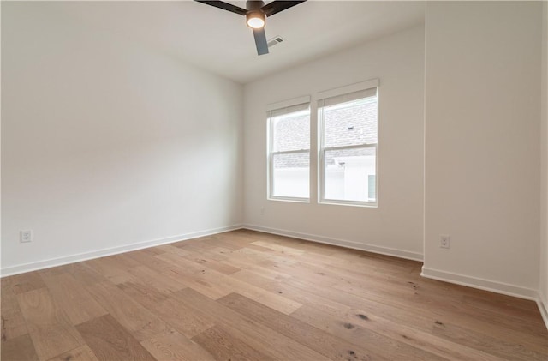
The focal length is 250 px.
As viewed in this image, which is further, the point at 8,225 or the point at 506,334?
the point at 8,225

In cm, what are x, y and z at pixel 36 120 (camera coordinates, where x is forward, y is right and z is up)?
(260, -249, 63)

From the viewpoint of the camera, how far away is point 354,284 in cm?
223

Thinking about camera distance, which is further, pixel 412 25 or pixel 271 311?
pixel 412 25

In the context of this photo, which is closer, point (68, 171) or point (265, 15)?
point (265, 15)

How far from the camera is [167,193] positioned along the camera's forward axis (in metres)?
3.69

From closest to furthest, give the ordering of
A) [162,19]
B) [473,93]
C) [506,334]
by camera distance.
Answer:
[506,334] < [473,93] < [162,19]

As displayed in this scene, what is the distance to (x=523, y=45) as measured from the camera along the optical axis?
2.00 metres

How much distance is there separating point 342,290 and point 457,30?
8.32 feet

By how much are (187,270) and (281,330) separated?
1.39m

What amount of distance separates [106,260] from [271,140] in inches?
116

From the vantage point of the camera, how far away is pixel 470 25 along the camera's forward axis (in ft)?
7.19

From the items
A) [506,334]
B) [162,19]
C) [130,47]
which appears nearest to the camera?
[506,334]

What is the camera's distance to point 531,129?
1.97 m

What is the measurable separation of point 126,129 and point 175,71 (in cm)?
119

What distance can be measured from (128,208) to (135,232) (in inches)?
13.6

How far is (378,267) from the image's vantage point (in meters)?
2.65

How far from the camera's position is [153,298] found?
1969mm

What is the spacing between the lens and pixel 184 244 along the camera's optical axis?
3.56 meters

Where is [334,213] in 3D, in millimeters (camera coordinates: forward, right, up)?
(3549, 864, -466)

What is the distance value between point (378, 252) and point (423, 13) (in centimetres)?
275

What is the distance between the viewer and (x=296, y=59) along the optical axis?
3.70 m

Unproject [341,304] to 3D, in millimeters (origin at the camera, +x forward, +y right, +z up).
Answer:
(1865, 506, -934)
